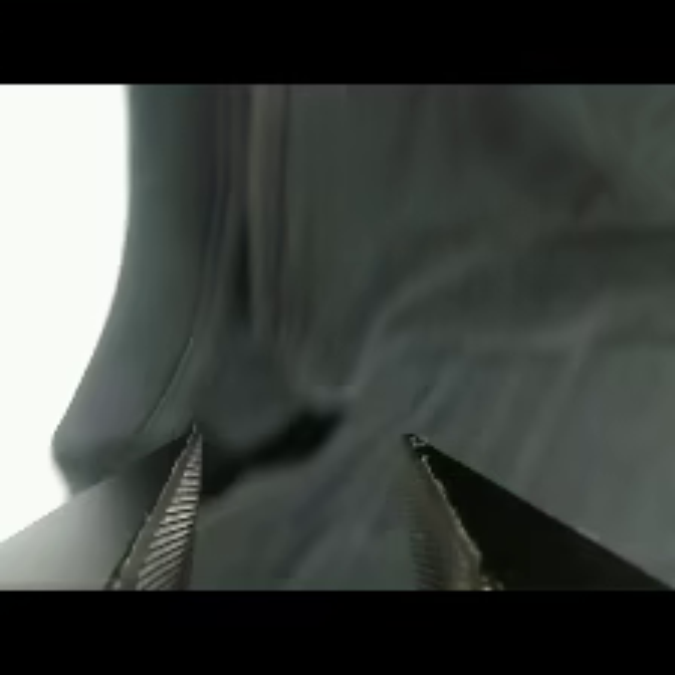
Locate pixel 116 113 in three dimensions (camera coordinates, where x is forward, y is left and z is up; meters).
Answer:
(0.157, 0.043, 0.051)

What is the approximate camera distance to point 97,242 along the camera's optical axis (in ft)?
0.559

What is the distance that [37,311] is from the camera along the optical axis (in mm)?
174

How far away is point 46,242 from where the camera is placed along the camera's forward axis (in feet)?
0.546

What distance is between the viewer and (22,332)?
17.6 centimetres

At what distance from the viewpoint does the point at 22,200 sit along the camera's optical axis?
160mm

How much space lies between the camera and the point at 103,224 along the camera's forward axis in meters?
0.168

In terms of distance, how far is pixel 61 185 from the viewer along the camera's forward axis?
161 millimetres

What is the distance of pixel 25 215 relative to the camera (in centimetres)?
16.2

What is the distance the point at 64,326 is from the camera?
0.586ft
